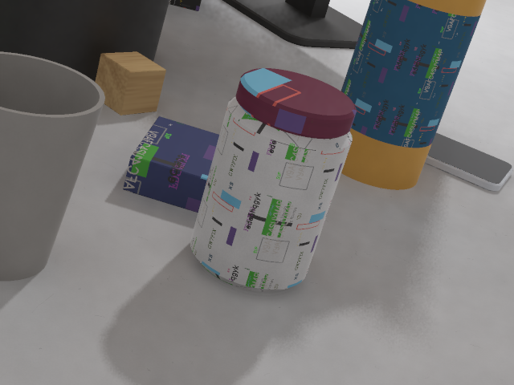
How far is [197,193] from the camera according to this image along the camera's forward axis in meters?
0.654

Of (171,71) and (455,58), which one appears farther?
(171,71)

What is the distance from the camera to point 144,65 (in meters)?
0.784

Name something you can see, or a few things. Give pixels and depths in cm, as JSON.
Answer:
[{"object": "box", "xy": [172, 164], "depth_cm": 65.5}]

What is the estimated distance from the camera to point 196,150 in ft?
2.255

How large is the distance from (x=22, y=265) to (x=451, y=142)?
516 millimetres

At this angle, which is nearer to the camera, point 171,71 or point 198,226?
point 198,226

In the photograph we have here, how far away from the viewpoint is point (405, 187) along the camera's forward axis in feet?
2.624

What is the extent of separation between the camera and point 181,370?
0.496 m

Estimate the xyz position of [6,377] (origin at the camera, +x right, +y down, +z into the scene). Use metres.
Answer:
(-0.120, 0.089, 0.454)

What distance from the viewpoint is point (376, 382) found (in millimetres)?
533

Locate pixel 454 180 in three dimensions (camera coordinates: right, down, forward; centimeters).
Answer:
(17.8, -1.1, 85.3)

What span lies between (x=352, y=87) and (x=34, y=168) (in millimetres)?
357

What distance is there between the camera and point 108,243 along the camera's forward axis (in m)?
0.591

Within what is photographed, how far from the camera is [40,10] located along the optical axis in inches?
30.54

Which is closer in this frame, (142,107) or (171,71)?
(142,107)

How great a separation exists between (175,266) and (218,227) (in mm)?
40

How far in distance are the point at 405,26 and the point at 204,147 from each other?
18.6 cm
